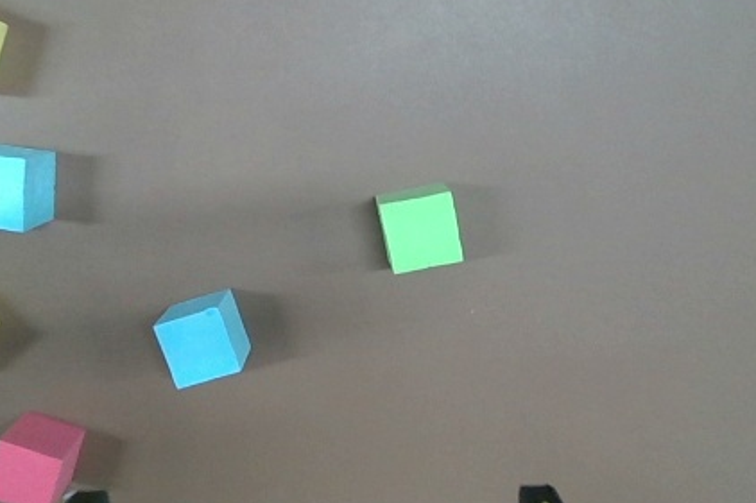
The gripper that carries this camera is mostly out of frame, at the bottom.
Query: gripper to the blue block at 201,332: go left or go right?
A: right
B: left
Result: B: left
Query: Along the direction of approach, how far does the blue block at 201,332 lie ahead of the tips?
A: 42 centimeters
B: 25 centimeters
Result: A: 42 centimeters
